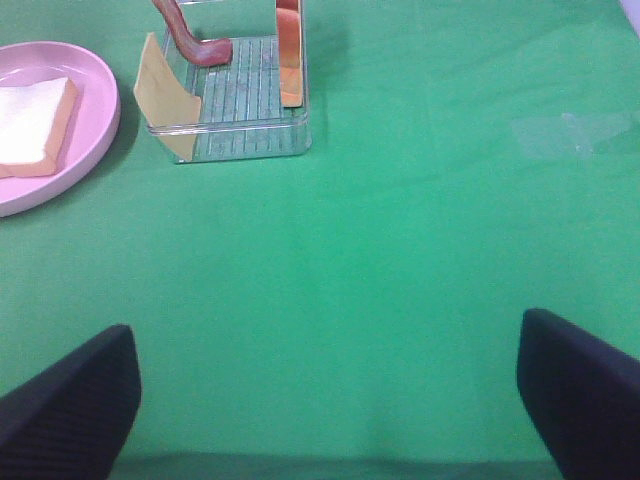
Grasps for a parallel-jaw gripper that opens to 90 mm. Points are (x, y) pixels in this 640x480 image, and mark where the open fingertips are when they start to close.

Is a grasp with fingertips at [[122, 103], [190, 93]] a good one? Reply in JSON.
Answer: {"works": true}

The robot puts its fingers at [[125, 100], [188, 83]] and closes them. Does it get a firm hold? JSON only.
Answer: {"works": true}

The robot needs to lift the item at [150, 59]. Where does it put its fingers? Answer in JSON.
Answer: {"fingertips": [[124, 107], [197, 96]]}

